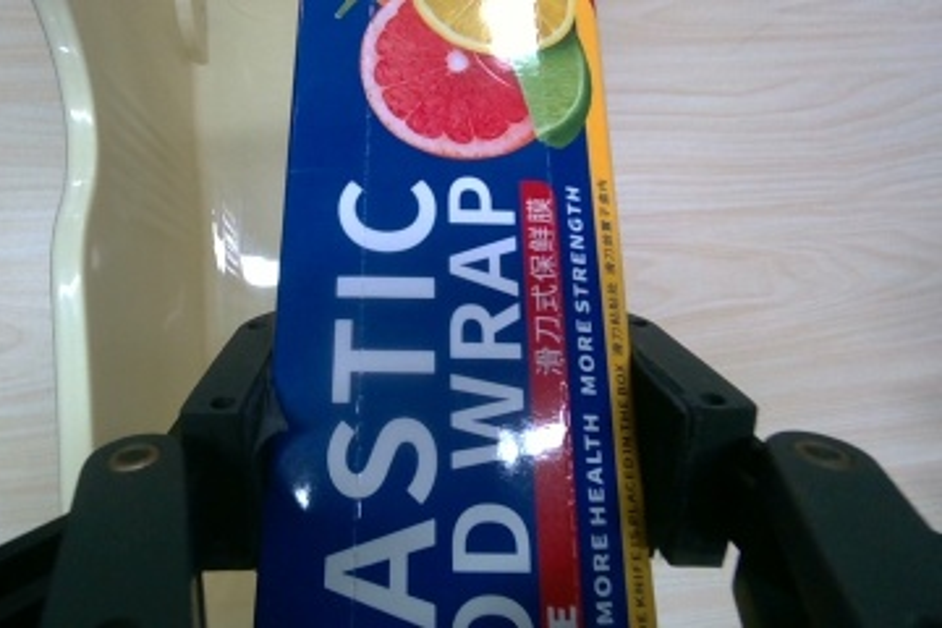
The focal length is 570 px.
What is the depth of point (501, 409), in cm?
8.4
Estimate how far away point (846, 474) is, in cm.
6.4
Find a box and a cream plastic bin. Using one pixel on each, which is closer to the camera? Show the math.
Box: pixel (453, 519), depth ~ 8.0 cm
Cream plastic bin: pixel (174, 66), depth ~ 30.1 cm
Depths: 8.0 < 30.1
Closer: box
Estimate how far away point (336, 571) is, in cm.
7.8
